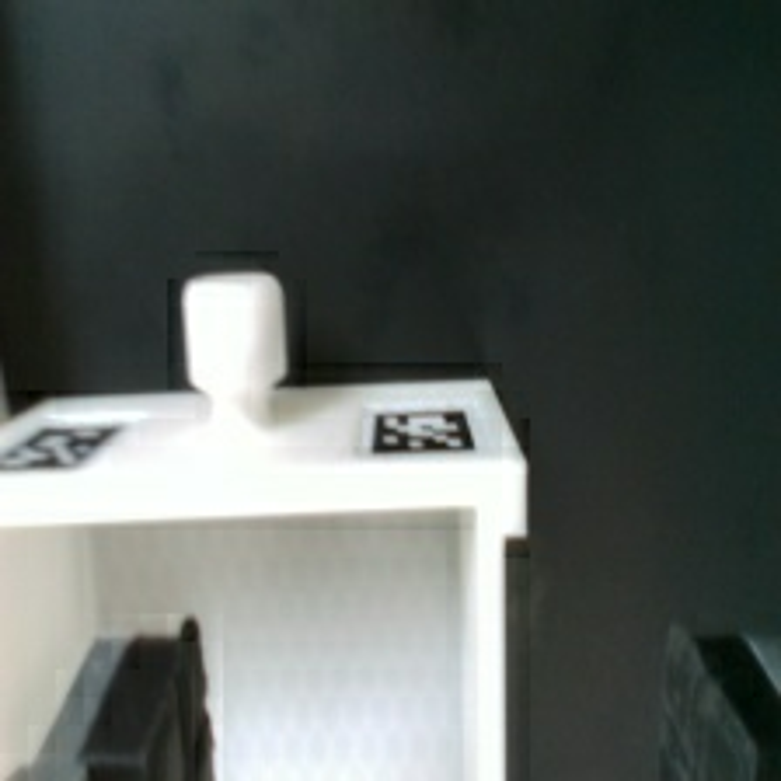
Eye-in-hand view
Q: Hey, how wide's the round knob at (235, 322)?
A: 19mm
